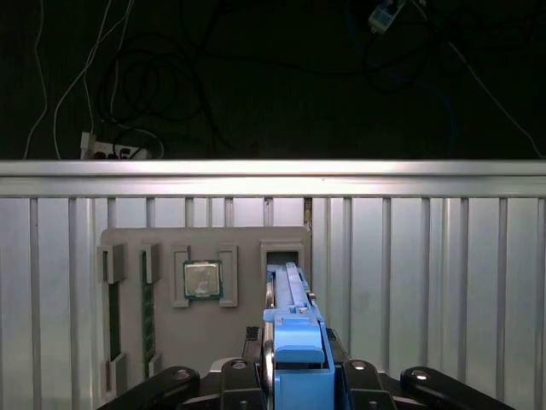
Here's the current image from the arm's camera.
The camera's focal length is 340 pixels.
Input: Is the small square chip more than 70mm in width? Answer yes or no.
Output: no
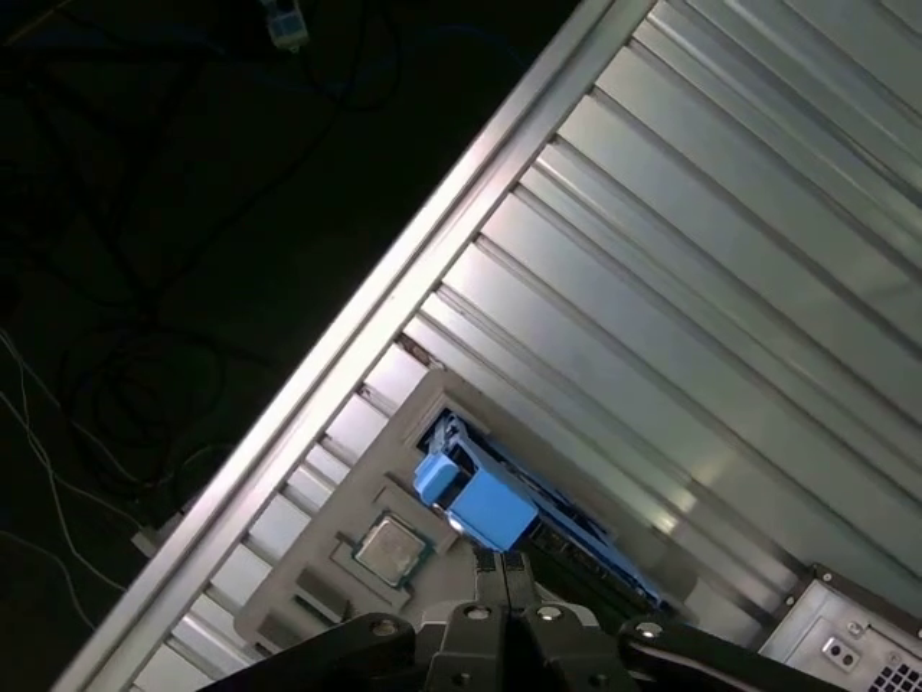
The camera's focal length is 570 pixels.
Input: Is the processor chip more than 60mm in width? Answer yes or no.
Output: no
